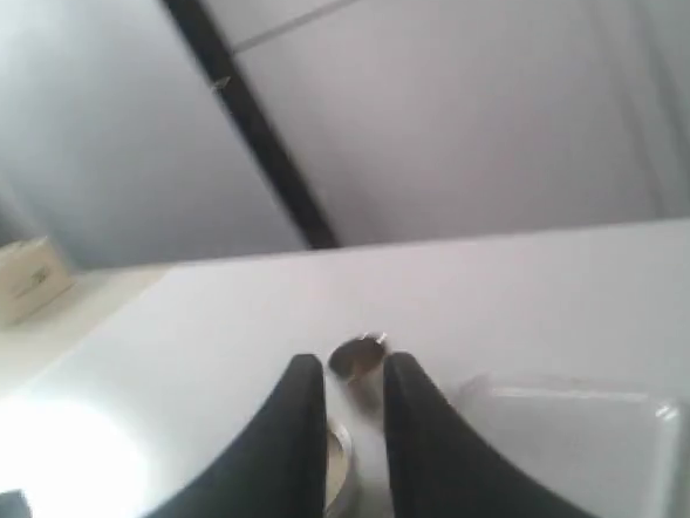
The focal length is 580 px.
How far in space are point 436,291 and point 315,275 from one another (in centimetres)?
25.1

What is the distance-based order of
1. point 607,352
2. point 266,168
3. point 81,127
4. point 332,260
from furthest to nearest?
point 81,127, point 266,168, point 332,260, point 607,352

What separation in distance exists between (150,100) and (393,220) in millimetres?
665

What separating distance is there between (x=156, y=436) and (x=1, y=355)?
672 mm

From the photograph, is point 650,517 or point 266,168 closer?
point 650,517

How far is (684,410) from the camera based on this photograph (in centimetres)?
46.8

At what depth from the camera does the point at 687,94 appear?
2.434 feet

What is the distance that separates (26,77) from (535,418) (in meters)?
1.594

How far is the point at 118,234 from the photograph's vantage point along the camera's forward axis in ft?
5.983

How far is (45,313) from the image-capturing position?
1343 millimetres

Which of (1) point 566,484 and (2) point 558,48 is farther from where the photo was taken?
(2) point 558,48

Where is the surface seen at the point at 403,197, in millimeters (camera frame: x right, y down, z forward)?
(111, -117, 1092)

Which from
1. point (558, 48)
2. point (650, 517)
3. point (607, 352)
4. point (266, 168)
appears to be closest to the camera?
point (650, 517)

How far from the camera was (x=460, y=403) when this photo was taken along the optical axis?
22.45 inches

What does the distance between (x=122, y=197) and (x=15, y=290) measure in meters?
0.375

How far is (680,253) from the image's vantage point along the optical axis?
0.642m

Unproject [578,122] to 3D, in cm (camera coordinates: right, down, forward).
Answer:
(33.7, -19.8, 83.4)

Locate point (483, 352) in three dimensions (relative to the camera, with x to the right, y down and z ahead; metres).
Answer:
(0.148, 0.099, 0.623)

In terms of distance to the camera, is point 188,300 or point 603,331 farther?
point 188,300

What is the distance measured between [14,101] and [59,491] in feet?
4.410

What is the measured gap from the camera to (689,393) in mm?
481

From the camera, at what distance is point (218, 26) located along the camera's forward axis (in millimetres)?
1081

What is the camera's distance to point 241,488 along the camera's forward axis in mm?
71
